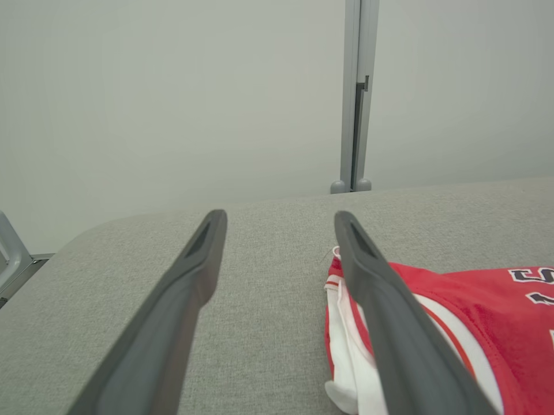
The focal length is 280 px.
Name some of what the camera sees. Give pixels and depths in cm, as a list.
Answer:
- garment [498,323]: 17.7 cm

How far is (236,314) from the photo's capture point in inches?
10.30

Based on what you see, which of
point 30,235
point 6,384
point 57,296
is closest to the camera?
point 6,384

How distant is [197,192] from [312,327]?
0.624m

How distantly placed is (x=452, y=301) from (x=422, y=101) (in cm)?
60.7

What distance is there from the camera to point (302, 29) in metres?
0.586

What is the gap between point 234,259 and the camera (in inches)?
13.03

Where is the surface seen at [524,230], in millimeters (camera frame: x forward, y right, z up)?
(317, 294, -27)

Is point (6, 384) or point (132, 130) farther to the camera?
point (132, 130)

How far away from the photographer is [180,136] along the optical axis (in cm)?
71.6

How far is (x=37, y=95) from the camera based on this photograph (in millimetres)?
668

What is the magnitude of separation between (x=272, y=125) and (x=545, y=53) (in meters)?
0.658

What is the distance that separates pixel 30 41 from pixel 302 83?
24.01 inches

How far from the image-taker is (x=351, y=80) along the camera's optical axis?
0.637 m

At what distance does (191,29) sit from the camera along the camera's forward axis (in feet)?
1.939

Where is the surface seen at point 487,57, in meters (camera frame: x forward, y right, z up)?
(0.599, 0.481, 0.344)

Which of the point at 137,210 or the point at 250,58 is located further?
the point at 137,210

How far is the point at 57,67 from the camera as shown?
24.98 inches
